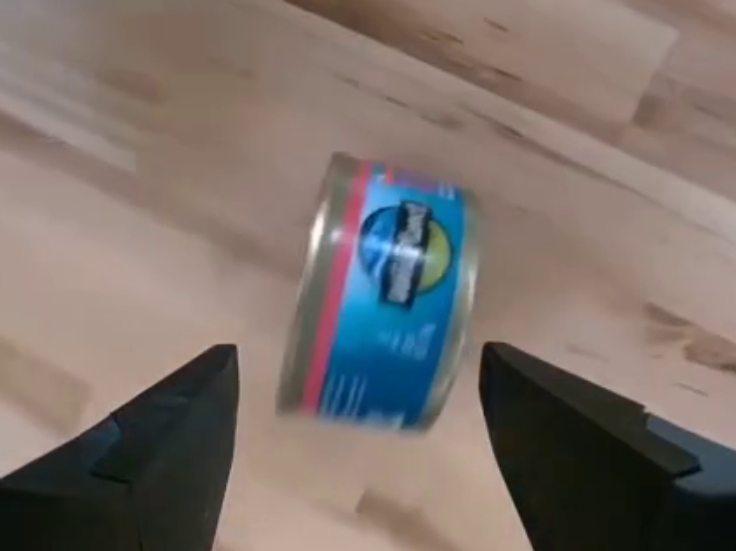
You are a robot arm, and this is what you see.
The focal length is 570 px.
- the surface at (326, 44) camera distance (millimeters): 214
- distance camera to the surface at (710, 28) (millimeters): 204
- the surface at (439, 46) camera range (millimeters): 211
